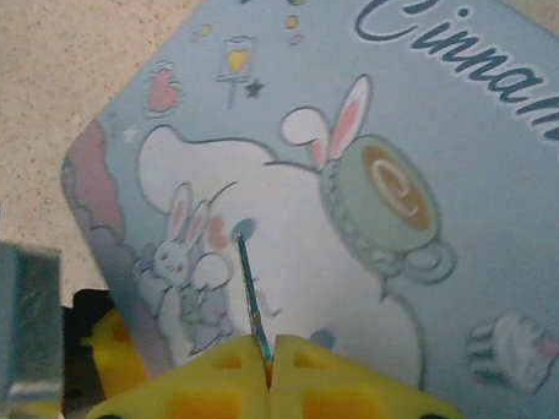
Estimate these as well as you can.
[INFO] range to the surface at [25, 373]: 86 mm
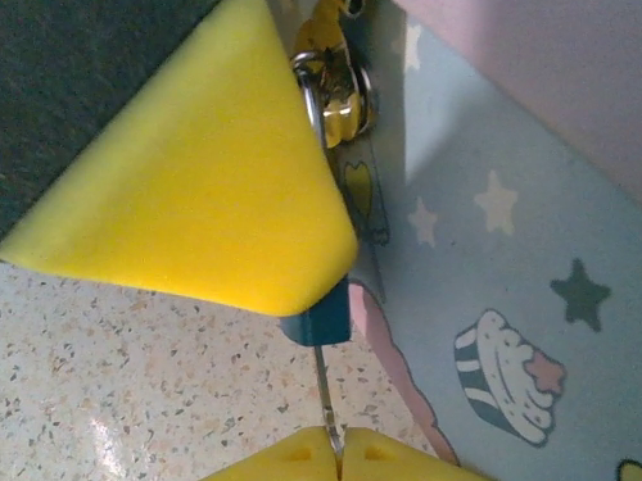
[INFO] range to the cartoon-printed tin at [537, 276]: 53 mm
